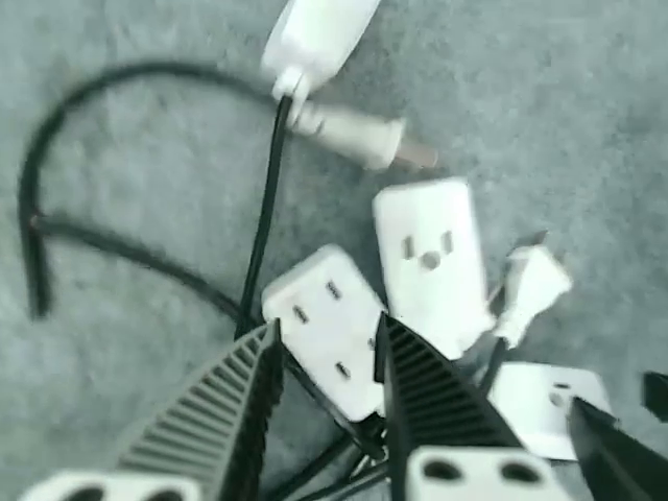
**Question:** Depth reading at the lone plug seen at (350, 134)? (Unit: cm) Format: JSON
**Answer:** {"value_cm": 15.0}

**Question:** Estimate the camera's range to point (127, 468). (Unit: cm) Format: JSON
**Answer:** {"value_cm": 7.4}

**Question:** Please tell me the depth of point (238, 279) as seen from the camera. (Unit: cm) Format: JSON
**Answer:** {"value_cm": 15.2}

